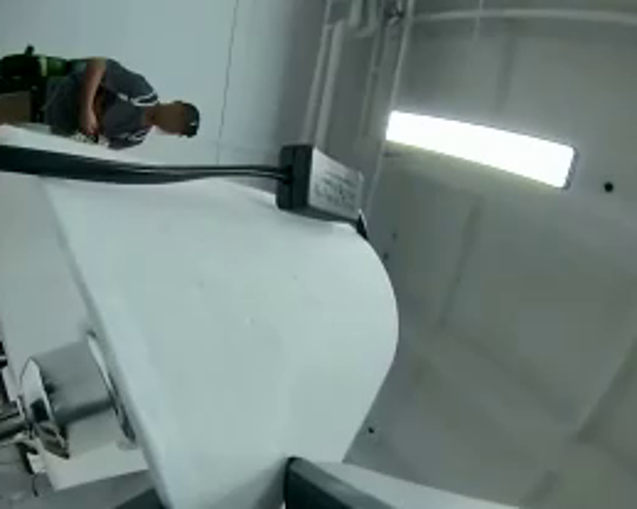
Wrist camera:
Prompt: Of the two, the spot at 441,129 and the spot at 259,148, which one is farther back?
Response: spot at 259,148

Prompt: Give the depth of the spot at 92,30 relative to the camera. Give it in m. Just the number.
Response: 2.24

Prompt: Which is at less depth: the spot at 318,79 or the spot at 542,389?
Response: spot at 542,389

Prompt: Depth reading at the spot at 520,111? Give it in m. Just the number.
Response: 2.55

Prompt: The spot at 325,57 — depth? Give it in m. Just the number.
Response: 2.89

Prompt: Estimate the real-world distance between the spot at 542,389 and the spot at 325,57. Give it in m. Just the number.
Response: 3.04

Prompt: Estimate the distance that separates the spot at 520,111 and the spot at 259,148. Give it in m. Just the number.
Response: 2.16

